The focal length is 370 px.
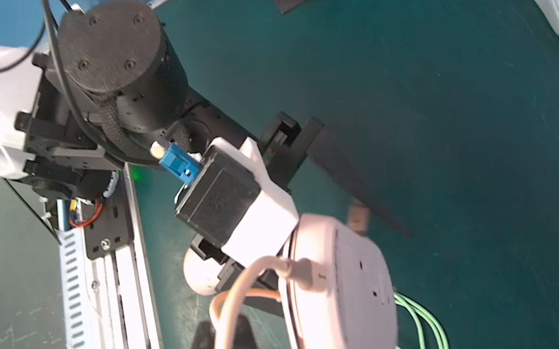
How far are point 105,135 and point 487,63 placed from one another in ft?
1.36

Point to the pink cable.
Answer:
(245, 278)

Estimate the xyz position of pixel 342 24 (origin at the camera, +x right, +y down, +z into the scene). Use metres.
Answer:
(0.080, -0.189, 0.503)

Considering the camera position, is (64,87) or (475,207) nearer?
(64,87)

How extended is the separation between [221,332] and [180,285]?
0.40 meters

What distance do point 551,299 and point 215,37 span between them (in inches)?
18.57

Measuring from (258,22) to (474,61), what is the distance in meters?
0.28

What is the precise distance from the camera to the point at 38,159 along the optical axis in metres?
0.37

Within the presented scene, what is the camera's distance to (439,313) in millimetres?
398

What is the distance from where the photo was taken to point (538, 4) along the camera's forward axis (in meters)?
0.45

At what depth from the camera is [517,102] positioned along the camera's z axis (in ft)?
1.42

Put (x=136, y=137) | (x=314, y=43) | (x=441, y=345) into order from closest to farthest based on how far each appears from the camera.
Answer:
1. (x=136, y=137)
2. (x=441, y=345)
3. (x=314, y=43)

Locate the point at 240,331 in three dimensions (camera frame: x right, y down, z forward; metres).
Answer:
(-0.010, 0.033, 0.089)

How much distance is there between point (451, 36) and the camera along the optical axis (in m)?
0.47

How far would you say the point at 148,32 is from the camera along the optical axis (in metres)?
0.20

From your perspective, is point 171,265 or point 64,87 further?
point 171,265

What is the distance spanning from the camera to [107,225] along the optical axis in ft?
1.60

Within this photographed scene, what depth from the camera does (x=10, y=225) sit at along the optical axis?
1.756ft
